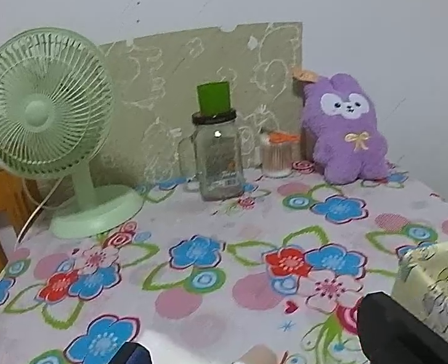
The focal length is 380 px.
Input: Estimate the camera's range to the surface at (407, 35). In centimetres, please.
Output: 69.6 centimetres
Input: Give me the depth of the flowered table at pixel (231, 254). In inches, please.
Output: 18.5 inches
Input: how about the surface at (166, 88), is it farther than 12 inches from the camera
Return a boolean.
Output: true
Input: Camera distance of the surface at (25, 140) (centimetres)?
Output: 47.5 centimetres
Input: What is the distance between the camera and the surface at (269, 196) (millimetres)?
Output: 618 millimetres
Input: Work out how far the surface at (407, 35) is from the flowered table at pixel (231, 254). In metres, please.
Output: 0.596 metres
